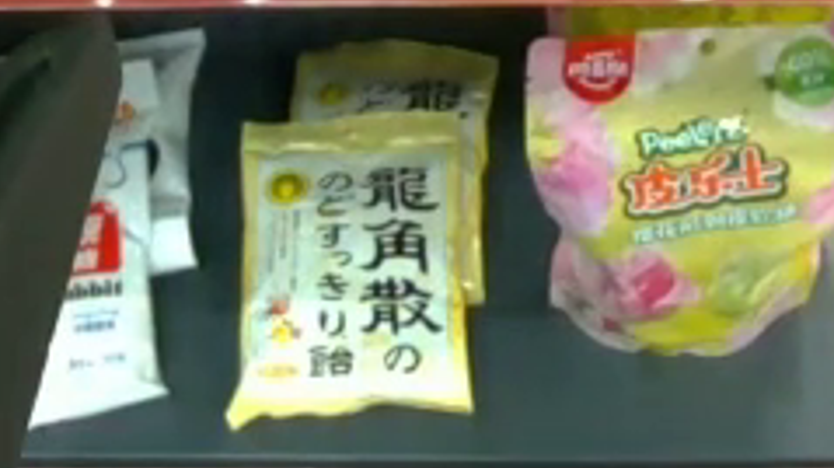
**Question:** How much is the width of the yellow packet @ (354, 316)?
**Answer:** Around 13.1 cm across.

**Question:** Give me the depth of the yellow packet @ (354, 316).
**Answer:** The yellow packet @ (354, 316) sits about 69.1 cm away.

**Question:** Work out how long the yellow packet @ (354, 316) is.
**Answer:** 18.9 cm or so.

